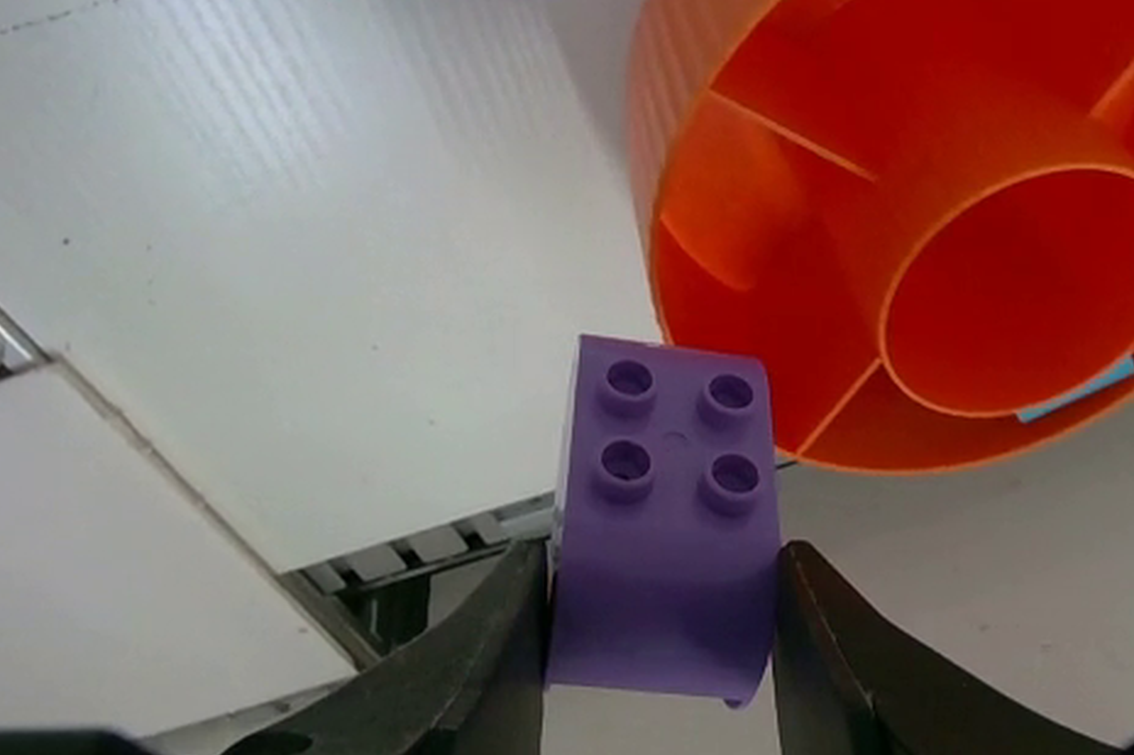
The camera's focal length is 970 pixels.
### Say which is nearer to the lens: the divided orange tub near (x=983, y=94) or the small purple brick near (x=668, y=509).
small purple brick

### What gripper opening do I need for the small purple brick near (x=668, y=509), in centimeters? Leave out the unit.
3.1

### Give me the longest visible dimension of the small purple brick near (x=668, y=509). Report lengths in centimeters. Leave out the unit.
5.2

